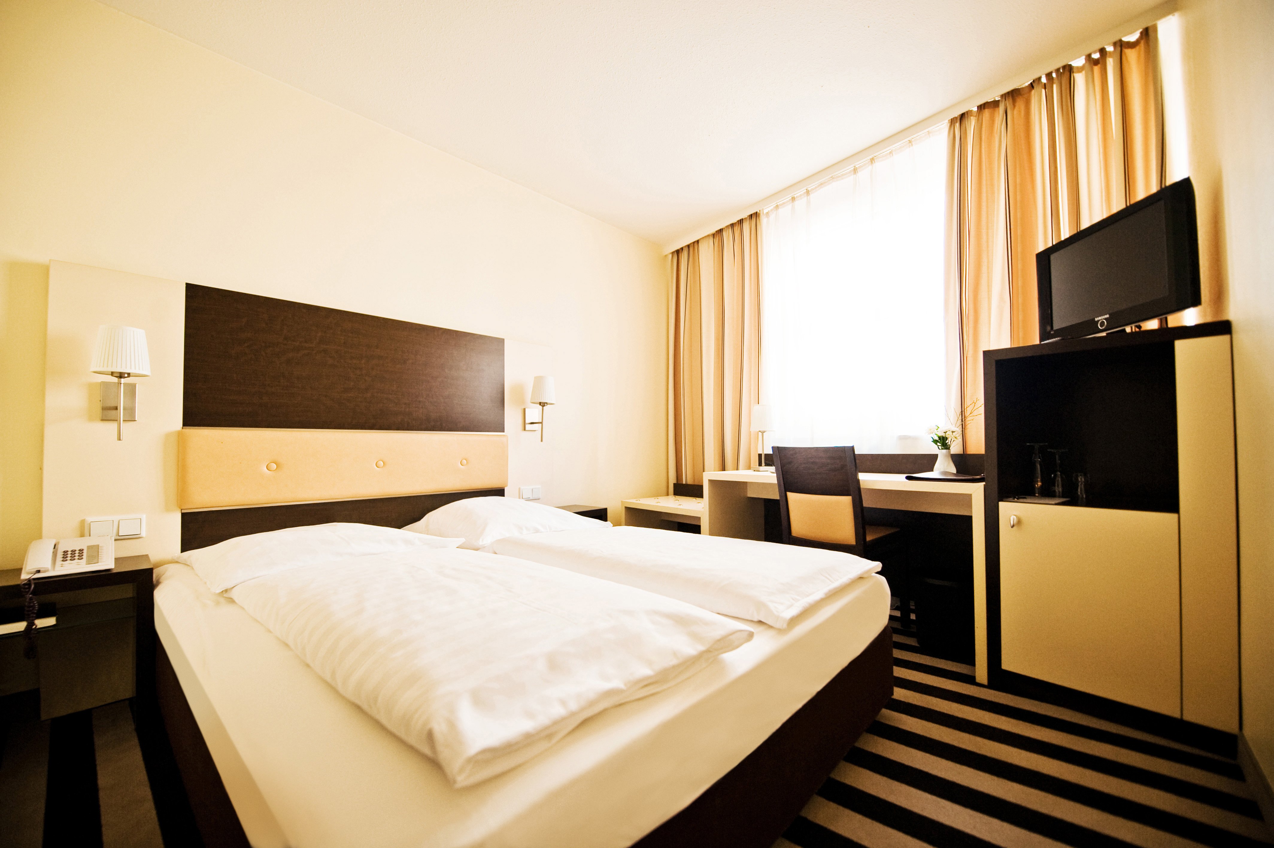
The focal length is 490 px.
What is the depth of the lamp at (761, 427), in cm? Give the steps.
Edge pixels: (760, 404), (763, 472)
Physical span across the line of sight ≈ 41.8 cm
Span in the image = √((763 − 760)² + (472 − 404)²) = 68 px
Distance from the camera = focal length × physical span ÷ span in the image = 490 × 41.8 ÷ 68 = 301.2 cm
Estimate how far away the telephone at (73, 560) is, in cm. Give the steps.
Edge pixels: (25, 560), (114, 550)
Physical span across the line of sight ≈ 29.4 cm
Span in the image = √((114 − 25)² + (560 − 550)²) = 90 px
Distance from the camera = focal length × physical span ÷ span in the image = 490 × 29.4 ÷ 90 = 160.1 cm
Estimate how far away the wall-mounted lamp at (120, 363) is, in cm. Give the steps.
Edge pixels: (140, 329), (118, 439)
Physical span across the line of sight ≈ 40.0 cm
Span in the image = √((140 − 118)² + (439 − 329)²) = 112 px
Distance from the camera = focal length × physical span ÷ span in the image = 490 × 40.0 ÷ 112 = 175.0 cm
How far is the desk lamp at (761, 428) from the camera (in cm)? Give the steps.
Edge pixels: (761, 404), (762, 471)
Physical span across the line of sight ≈ 41.7 cm
Span in the image = √((762 − 761)² + (471 − 404)²) = 67 px
Distance from the camera = focal length × physical span ÷ span in the image = 490 × 41.7 ÷ 67 = 305.0 cm
